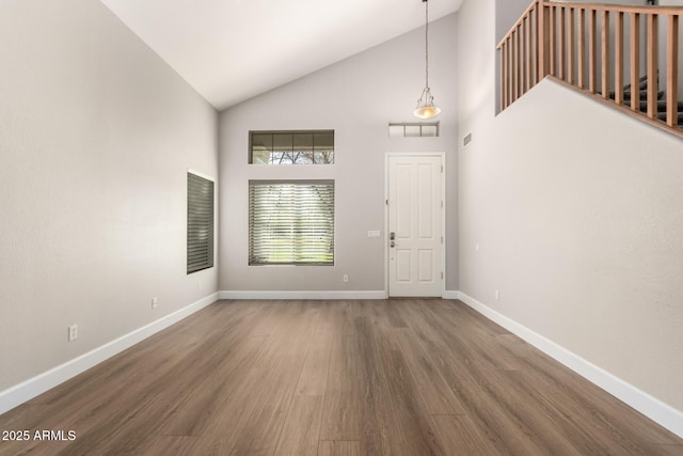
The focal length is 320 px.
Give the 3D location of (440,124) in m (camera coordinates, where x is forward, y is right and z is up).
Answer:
(5.71, 1.75, 1.83)

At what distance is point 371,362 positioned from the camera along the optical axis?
2867 millimetres

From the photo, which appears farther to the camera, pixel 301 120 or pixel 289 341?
pixel 301 120

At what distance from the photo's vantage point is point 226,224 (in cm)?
568

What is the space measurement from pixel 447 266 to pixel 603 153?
3.42 m

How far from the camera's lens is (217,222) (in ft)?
18.4

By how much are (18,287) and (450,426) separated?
2941mm

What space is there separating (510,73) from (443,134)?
6.10 feet

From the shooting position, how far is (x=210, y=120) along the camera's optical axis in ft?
17.6

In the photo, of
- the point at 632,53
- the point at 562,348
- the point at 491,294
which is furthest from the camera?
the point at 491,294

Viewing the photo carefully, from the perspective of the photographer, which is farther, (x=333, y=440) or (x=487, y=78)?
(x=487, y=78)

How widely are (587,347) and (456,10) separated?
563 centimetres

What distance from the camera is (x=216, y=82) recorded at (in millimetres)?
4785

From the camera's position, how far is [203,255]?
5.20 metres

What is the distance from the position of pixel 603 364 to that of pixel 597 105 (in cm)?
198

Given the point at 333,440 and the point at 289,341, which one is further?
the point at 289,341

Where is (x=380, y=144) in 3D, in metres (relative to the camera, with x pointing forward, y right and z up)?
(5.69, 0.69, 1.47)

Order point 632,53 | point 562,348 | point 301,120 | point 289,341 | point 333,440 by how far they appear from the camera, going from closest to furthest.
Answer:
point 333,440
point 632,53
point 562,348
point 289,341
point 301,120

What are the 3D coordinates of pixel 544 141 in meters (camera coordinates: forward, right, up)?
(3.13, 1.98, 0.84)

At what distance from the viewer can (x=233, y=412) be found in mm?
2059

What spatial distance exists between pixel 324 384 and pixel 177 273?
284 cm

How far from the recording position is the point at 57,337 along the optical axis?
97.0 inches

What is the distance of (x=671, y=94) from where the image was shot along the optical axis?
2066 mm
